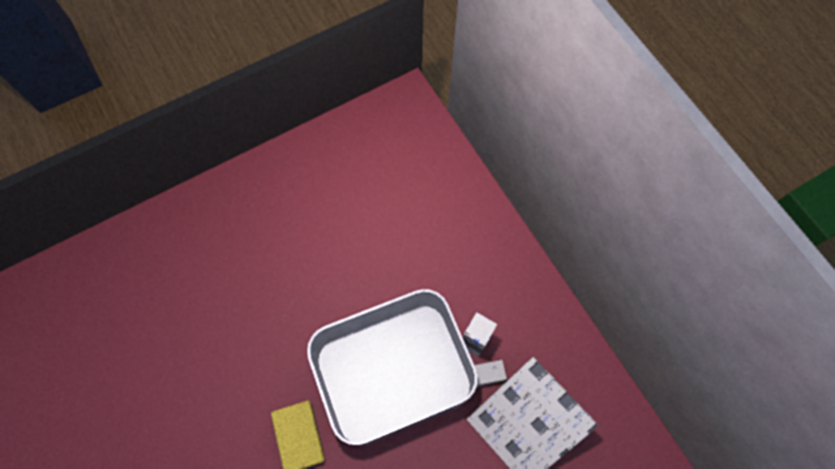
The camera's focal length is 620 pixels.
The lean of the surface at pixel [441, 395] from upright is 90 deg.
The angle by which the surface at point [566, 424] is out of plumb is 53 deg.
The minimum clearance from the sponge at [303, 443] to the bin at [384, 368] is 1.3 in.
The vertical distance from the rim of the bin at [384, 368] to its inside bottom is 4.7 in.
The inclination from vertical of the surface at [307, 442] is 90 deg.
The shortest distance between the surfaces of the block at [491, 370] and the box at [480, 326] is 0.7 in.
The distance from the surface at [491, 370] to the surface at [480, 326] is 4.5 in.
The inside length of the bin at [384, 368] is 10.3 in.
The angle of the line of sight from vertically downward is 20 deg.
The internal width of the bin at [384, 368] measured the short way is 8.2 in.
